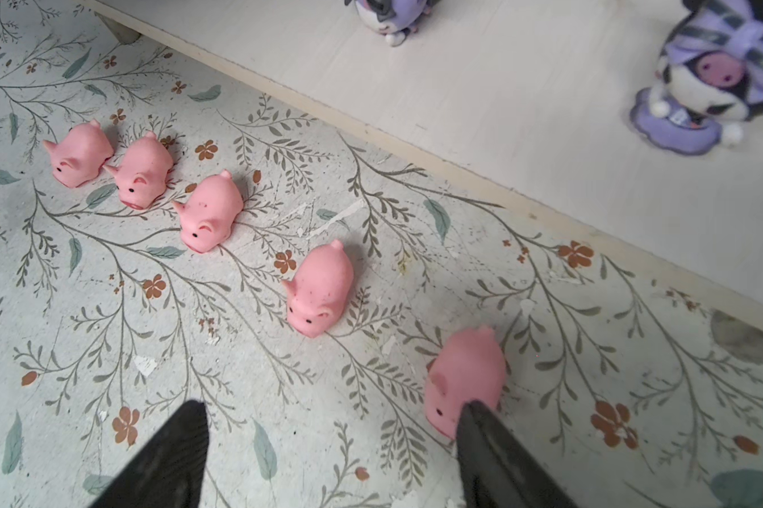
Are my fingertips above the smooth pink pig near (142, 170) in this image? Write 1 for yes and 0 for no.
0
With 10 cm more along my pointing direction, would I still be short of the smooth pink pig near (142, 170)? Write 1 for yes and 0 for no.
1
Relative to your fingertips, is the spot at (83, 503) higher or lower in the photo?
lower
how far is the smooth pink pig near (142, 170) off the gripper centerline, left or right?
left: 12.4 cm
